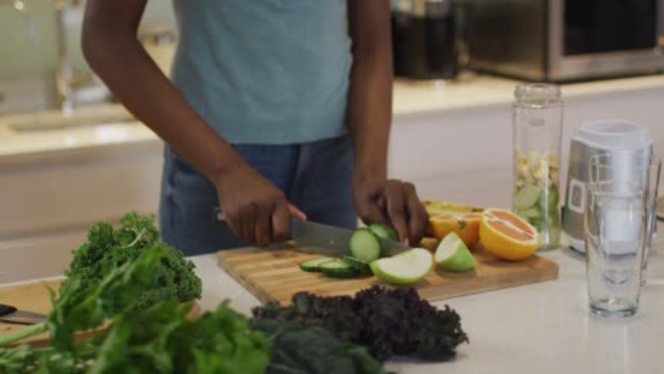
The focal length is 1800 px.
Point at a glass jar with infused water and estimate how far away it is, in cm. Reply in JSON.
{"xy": [538, 159], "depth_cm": 238.1}
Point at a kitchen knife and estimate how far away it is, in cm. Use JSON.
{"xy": [325, 237], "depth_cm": 233.1}
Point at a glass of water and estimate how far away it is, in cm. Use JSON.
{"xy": [615, 247], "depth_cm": 207.0}
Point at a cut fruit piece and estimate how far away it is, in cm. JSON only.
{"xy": [403, 267], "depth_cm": 219.5}
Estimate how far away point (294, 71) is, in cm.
262.9
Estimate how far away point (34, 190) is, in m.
3.163
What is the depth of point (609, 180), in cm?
222.7
